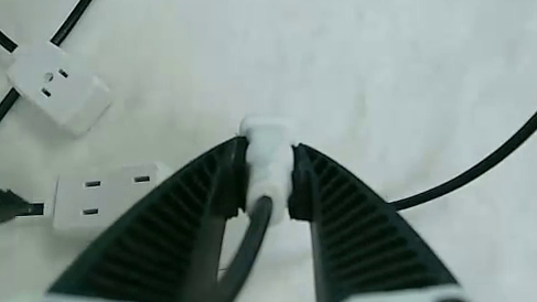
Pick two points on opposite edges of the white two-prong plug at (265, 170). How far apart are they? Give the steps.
Real size: about 1.1 cm
Edges: (248, 170), (291, 170)
Apparent size = 291 - 248 = 43 px
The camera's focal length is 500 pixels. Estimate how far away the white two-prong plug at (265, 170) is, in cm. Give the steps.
Distance = focal length * real size / apparent size = 500 * 1.1 / 43 = 12.8 cm
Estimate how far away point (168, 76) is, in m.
0.259
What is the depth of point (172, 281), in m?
0.085
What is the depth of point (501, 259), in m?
0.198
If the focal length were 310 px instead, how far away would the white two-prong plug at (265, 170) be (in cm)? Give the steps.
Distance = focal length * real size / apparent size = 310 * 1.1 / 43 = 7.9 cm
